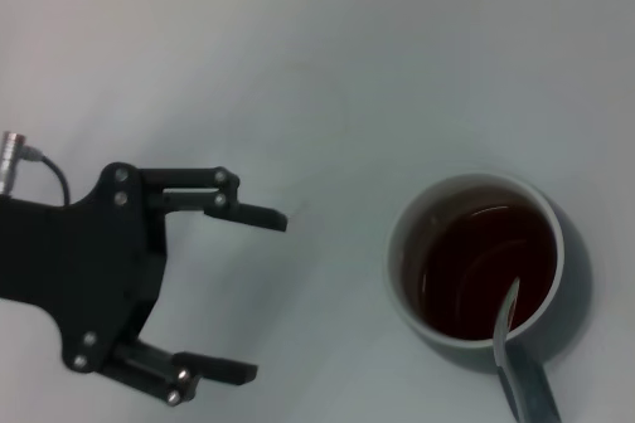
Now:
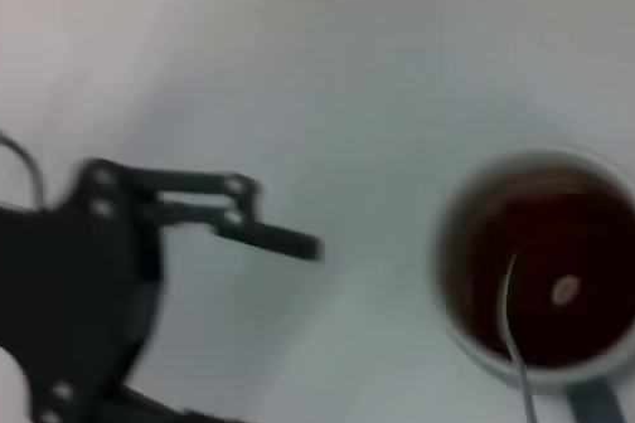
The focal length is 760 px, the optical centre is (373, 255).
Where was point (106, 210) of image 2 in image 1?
[122, 200]
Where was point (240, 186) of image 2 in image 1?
[222, 177]
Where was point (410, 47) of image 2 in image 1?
[367, 77]
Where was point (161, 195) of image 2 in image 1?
[166, 190]
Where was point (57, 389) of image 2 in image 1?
[85, 339]
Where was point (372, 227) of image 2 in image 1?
[340, 226]
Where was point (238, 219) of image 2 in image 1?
[222, 202]
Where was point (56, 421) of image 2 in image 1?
[83, 362]
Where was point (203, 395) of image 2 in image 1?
hidden
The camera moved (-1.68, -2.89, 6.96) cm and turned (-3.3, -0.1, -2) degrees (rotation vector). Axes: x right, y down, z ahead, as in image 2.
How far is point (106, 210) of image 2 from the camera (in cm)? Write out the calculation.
Match in image 1: (122, 200)
Lens distortion: small
Corrected for the turn = (122, 200) rotated by (3.3, 0.1, 2) degrees = (125, 147)
Parallax in y = 147 - 210 = -63 px
Pixels from centre = 147 - 255 = -108 px
Depth = (focal length * move down - pixels from centre * move ahead) / parallax = (760 * (-2.89) - (-108) * 6.96) / (-63) = (-2196.4 - (-751.68)) / (-63) = -1444.72 / (-63) = 22.9 cm
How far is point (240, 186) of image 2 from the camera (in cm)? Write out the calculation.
Match in image 1: (222, 177)
Lens distortion: small
Corrected for the turn = (222, 177) rotated by (3.3, 0.1, 2) degrees = (226, 127)
Parallax in y = 127 - 186 = -59 px
Pixels from centre = 127 - 255 = -128 px
Depth = (focal length * move down - pixels from centre * move ahead) / parallax = (760 * (-2.89) - (-128) * 6.96) / (-59) = (-2196.4 - (-890.88)) / (-59) = -1305.52 / (-59) = 22.1 cm
